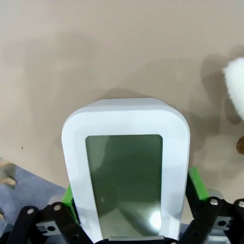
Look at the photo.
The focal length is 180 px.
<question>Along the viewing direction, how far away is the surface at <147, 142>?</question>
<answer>9 centimeters.</answer>
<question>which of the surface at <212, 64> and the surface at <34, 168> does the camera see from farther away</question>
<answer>The surface at <34, 168>.</answer>
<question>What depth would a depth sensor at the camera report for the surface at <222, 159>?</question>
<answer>14 centimeters.</answer>
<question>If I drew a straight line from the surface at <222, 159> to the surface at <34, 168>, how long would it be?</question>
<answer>17 centimeters.</answer>
